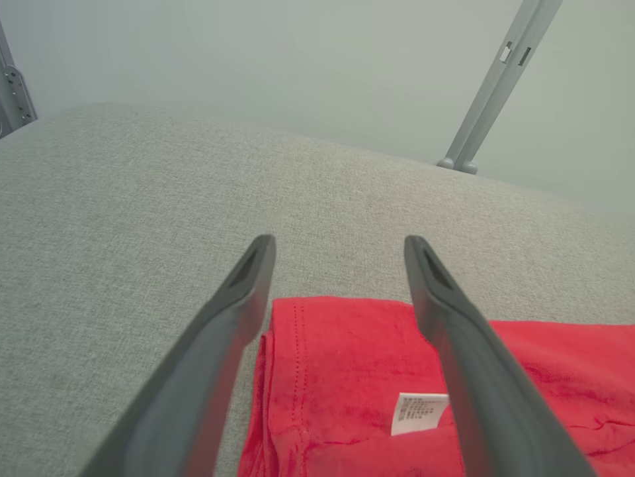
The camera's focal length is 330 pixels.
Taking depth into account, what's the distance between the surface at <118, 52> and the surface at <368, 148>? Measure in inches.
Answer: 20.1 inches
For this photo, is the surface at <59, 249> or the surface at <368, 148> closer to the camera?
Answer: the surface at <59, 249>
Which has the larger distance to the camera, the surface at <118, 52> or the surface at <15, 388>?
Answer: the surface at <118, 52>
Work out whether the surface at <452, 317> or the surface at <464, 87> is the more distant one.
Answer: the surface at <464, 87>
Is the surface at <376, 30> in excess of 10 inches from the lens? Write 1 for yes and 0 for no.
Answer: 1
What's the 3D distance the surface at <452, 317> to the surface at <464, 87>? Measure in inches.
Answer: 26.4 inches
